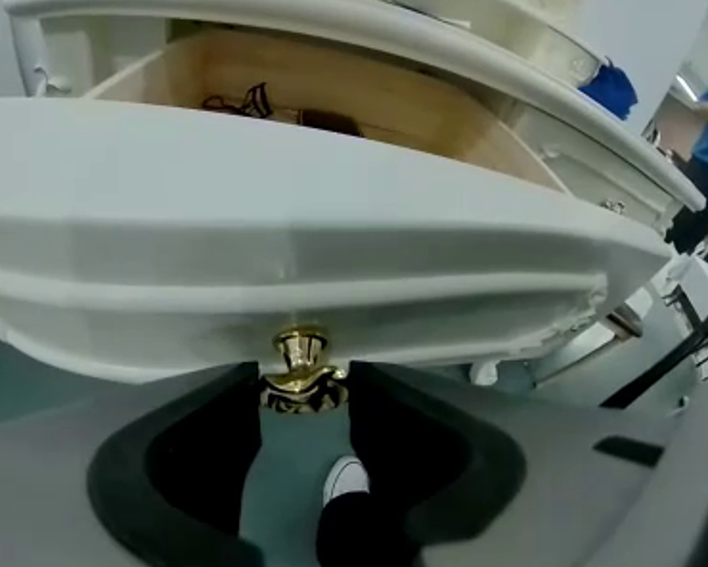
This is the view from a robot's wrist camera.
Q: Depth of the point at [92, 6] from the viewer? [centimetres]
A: 9.0 cm, roughly.
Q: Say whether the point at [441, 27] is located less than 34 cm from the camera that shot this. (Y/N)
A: Y
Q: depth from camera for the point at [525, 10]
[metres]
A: 0.333 m from the camera.
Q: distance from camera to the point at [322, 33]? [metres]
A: Its depth is about 0.146 m.
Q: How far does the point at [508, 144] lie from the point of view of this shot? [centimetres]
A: It's roughly 23.2 cm from the lens.
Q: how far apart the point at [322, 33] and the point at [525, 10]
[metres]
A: Around 0.470 m, point to point.
